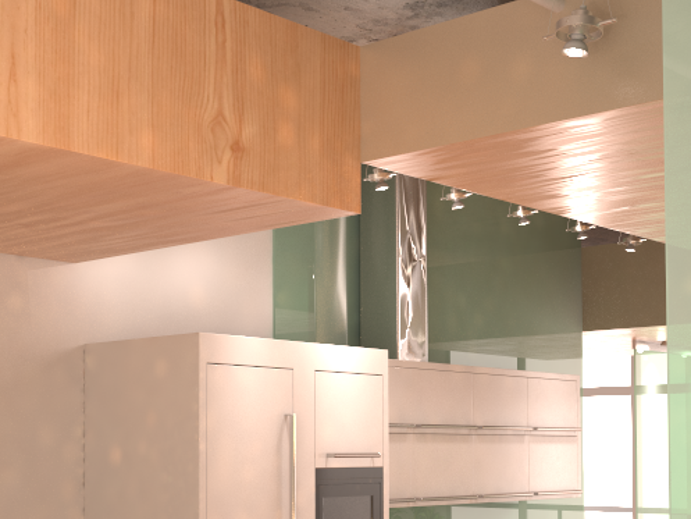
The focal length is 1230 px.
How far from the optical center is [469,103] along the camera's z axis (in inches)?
157

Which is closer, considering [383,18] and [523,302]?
[383,18]

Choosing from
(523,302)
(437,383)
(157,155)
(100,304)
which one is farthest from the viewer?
(523,302)

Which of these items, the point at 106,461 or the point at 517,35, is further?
the point at 106,461

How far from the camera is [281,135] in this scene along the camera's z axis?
156 inches

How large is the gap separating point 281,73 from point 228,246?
81.1 inches

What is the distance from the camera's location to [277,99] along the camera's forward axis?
156 inches

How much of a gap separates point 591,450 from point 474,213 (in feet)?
20.7

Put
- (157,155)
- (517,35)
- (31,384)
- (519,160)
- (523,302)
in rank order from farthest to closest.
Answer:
(523,302) > (31,384) > (519,160) > (517,35) > (157,155)

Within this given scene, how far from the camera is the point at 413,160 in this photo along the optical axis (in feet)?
13.9

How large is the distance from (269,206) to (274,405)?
1.23 metres

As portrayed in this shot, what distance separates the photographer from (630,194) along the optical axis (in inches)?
190

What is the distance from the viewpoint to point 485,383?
6809 mm

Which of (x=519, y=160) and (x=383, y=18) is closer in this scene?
(x=519, y=160)

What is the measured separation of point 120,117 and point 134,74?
0.47ft

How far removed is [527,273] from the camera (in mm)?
7971

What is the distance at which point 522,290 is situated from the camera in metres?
7.90

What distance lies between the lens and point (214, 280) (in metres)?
5.85

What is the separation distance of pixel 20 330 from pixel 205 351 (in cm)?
81

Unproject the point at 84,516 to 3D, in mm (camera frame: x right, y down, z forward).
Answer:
(-1115, 1092, 5099)

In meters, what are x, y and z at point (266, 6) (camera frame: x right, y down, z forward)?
(-0.29, -0.89, 4.50)

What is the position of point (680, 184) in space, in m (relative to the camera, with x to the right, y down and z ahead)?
(0.62, -0.13, 2.35)

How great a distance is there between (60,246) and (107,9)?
61.5 inches
